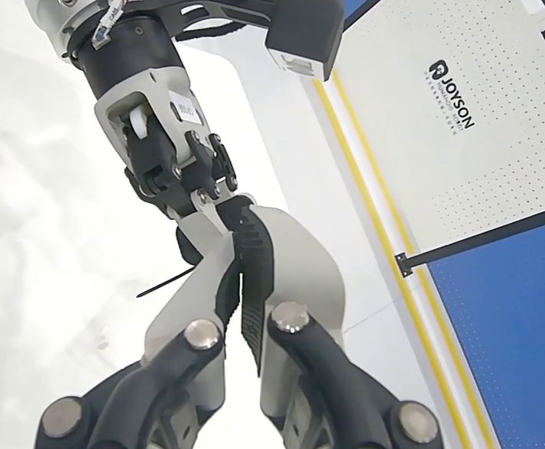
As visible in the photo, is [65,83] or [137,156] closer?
[137,156]

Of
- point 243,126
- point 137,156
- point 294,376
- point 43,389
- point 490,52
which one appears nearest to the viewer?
point 294,376

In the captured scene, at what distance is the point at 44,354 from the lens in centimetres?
30.4

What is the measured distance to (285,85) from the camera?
1878 mm

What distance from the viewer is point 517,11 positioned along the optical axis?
1488 millimetres

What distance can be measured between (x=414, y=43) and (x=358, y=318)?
128.3 centimetres

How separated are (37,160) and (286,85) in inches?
66.36

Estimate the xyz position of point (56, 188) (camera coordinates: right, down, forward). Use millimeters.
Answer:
(-214, -32, 351)

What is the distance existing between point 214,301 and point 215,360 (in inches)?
0.67

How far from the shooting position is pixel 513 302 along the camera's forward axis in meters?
1.80

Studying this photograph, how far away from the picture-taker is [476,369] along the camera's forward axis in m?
1.98

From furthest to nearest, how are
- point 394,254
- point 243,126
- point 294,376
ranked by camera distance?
point 394,254 > point 243,126 > point 294,376

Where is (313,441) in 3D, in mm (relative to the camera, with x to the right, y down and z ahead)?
(8, 46, 79)

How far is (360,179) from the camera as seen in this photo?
6.300 ft

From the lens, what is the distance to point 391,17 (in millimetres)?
1721

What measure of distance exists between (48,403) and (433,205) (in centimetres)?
179.4

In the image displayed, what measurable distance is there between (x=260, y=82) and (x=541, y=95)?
1193 mm

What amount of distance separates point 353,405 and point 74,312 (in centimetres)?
32.9

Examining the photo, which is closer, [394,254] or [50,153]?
[50,153]

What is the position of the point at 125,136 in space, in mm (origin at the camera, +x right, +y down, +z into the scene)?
(-82, -46, 200)

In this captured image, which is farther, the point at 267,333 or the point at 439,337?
the point at 439,337

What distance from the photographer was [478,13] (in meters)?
1.55

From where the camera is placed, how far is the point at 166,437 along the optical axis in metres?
0.08
